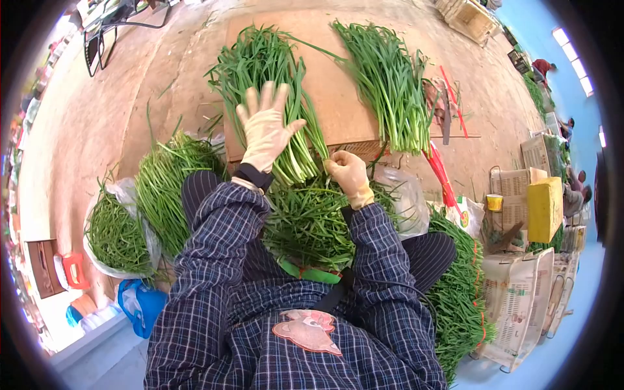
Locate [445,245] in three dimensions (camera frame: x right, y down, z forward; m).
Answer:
(0.352, 0.121, 0.404)

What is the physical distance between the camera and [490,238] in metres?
0.999

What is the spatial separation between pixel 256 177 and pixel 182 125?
31.72 inches

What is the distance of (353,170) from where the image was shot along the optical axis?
0.390 meters

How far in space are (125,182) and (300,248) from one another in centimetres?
85.2

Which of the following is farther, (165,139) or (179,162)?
(165,139)

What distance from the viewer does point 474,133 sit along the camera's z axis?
1.756 feet

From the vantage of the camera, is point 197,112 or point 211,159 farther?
point 197,112

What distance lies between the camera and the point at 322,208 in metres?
0.601

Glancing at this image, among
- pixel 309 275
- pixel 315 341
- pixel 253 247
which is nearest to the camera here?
pixel 315 341

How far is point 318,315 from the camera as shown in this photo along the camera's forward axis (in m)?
0.269

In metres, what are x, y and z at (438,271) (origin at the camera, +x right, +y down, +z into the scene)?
(0.328, 0.185, 0.391)

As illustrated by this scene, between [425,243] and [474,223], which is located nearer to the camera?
[425,243]

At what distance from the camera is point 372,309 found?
0.331 metres

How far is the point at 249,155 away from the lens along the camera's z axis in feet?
1.131

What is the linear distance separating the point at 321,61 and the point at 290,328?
24.96 inches

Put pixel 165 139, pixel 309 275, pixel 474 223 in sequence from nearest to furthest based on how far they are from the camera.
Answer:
1. pixel 309 275
2. pixel 165 139
3. pixel 474 223

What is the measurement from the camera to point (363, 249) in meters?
0.366

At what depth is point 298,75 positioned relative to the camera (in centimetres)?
46.3

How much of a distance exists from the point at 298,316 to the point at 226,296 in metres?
0.114

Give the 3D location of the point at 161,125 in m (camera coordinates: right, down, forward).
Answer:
(-0.774, -0.382, 0.807)

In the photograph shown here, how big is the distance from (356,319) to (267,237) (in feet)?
1.418

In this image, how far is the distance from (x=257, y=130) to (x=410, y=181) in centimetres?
54.0
